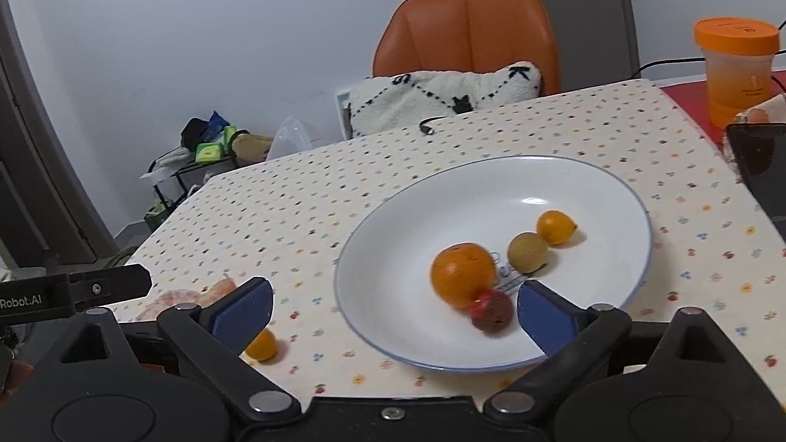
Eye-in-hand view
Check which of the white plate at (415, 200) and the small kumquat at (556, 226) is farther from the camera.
the white plate

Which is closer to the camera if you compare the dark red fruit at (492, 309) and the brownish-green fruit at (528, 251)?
the dark red fruit

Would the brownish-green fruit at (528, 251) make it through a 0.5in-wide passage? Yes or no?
no

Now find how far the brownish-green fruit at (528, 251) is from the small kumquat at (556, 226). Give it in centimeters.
around 3.1cm

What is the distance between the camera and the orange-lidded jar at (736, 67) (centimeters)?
around 28.4cm

